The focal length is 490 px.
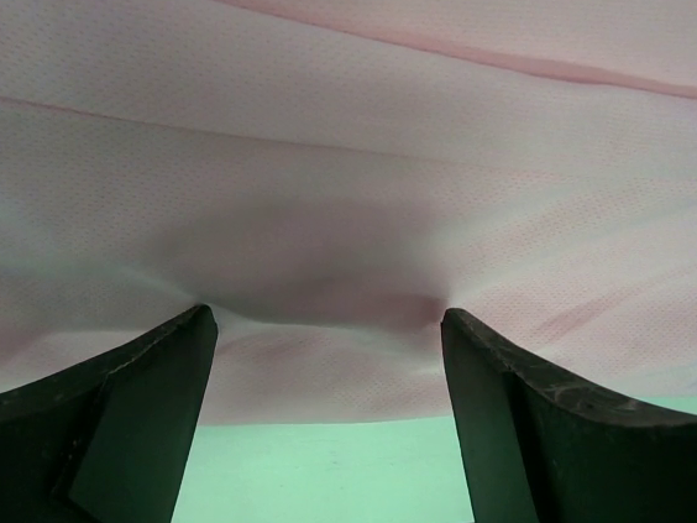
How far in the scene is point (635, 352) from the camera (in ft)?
0.654

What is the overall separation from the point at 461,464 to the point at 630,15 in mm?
211

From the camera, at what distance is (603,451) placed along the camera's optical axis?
0.056m

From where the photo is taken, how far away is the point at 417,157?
122 mm

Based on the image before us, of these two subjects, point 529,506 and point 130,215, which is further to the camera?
point 130,215

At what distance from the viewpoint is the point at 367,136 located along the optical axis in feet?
0.382

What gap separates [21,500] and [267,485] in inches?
7.17

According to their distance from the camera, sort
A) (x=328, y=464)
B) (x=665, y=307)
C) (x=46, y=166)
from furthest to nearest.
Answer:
(x=328, y=464), (x=665, y=307), (x=46, y=166)

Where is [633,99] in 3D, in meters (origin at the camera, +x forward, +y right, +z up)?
(0.121, 0.071, 0.040)

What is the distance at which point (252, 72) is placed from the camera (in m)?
0.102

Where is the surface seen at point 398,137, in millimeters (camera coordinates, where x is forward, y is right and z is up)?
(118, 12, 30)

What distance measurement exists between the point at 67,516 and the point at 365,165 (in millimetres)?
93

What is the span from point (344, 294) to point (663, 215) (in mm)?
101

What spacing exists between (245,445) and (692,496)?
0.183 m

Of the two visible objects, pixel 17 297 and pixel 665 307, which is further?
pixel 665 307

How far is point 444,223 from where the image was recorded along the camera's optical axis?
13.8cm

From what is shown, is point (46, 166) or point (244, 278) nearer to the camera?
point (46, 166)

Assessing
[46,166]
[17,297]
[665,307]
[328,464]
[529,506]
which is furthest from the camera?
[328,464]

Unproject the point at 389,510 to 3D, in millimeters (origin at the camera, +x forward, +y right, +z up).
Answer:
(272, 23, -140)

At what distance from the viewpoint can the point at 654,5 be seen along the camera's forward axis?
0.107 m

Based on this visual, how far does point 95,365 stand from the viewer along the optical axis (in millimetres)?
96

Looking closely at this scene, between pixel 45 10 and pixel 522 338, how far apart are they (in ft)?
0.554

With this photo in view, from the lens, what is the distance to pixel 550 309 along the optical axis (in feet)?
0.560
